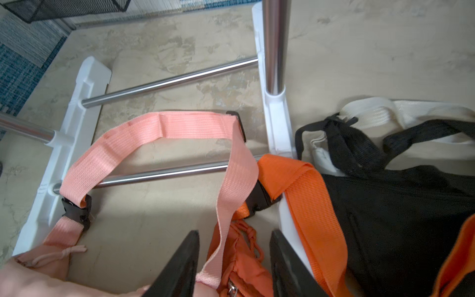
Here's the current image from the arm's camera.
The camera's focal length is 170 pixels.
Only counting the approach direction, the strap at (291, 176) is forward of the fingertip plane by 7.6 centimeters.
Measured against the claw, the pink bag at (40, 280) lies left.
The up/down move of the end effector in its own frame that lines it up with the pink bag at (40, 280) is 7.8 centimeters down.
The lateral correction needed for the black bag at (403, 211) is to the right.
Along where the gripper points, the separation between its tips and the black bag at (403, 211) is 5.6 centimeters.
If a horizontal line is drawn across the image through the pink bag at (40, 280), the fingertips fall above it.
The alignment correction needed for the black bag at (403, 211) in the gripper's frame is 16.1 centimeters to the right and 3.6 centimeters down.
